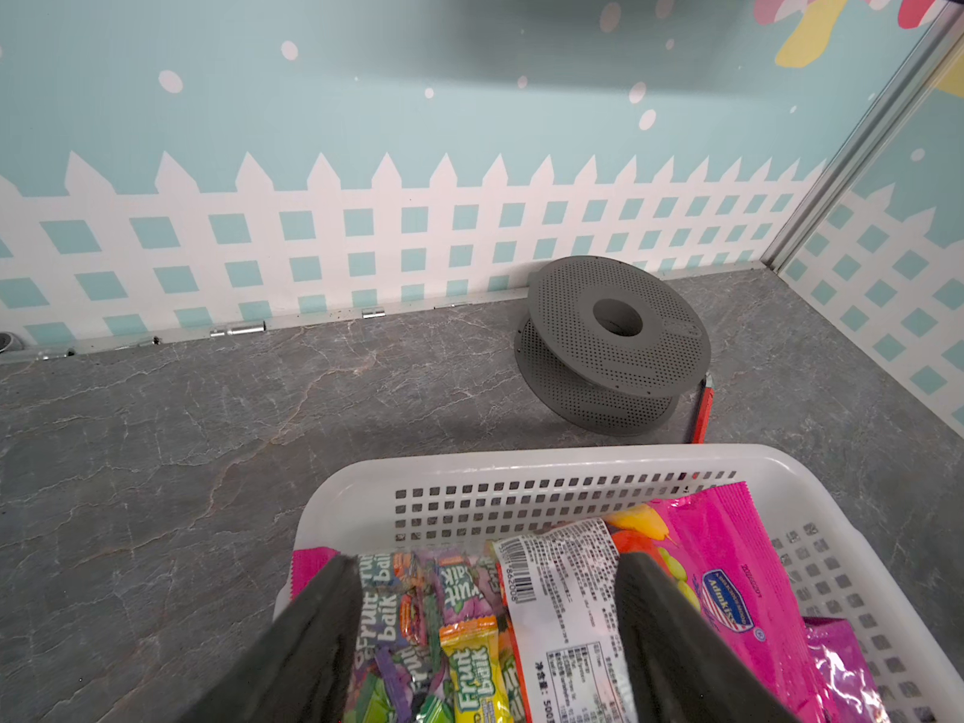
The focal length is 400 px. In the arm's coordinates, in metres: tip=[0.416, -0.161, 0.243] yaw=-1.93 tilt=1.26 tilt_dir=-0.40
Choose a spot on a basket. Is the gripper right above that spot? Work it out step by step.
Basket: pixel (470, 498)
Where the gripper would land: (447, 668)
Offset right in the image ≈ 0.012 m
Offset up in the image ≈ 0.090 m
Image right, in the arm's axes = (cos(yaw), sin(yaw)) = (cos(-1.93), sin(-1.93)) = (-0.352, -0.936)
Image up, in the arm's axes = (-sin(yaw), cos(yaw)) = (0.936, -0.352)
Move = offset right · image right + offset up · image up = 0.012 · (-0.352, -0.936) + 0.090 · (0.936, -0.352) = (0.080, -0.043) m
New position = tip + move = (0.416, -0.161) + (0.080, -0.043) = (0.496, -0.204) m
Distance to move = √(0.080² + (-0.043)²) = 0.091 m
Lined up (within 0.02 m)? 0.091 ≥ 0.02, so no
